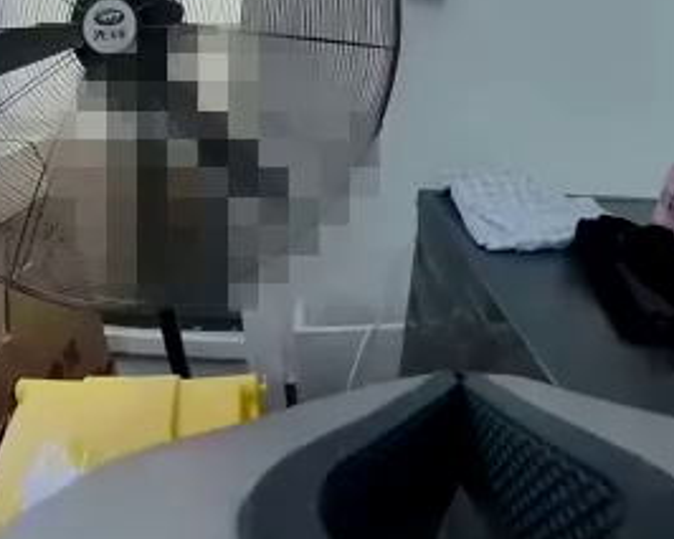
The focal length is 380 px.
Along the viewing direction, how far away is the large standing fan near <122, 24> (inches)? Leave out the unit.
14.4
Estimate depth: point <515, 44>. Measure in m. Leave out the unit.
0.687
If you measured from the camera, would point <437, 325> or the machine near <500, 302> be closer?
machine near <500, 302>
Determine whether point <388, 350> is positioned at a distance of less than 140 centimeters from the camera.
yes
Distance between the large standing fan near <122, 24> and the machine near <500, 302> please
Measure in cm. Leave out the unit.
49.3
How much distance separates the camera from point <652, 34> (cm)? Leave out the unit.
64.8
